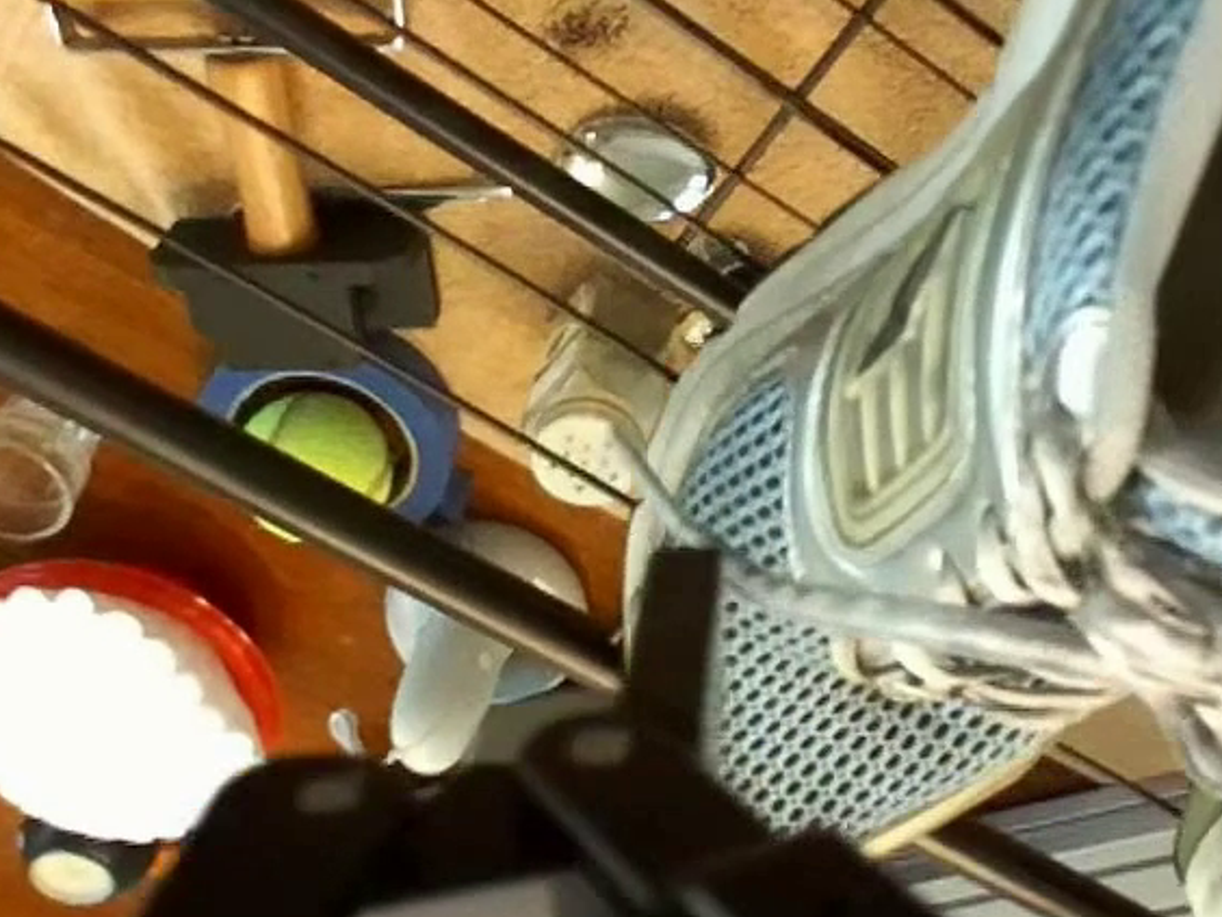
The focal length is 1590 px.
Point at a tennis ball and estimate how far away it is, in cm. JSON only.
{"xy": [310, 417], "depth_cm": 65.3}
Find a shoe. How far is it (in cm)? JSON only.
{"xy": [1101, 432], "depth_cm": 17.6}
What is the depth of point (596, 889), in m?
0.108
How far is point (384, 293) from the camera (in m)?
0.620
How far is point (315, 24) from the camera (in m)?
0.441
